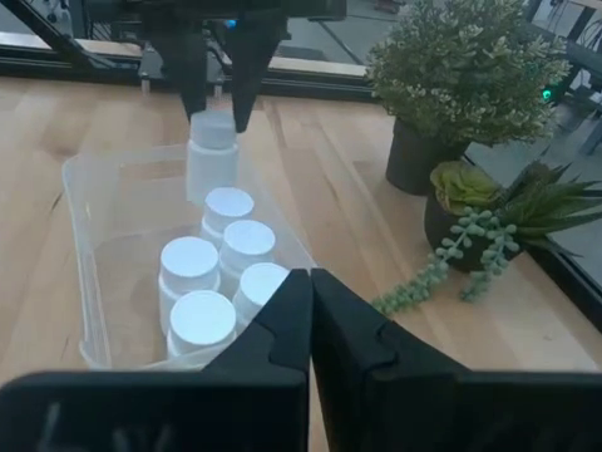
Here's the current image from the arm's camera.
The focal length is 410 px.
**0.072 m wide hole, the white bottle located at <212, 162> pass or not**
Yep

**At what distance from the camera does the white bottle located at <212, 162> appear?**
Approx. 31.3 cm

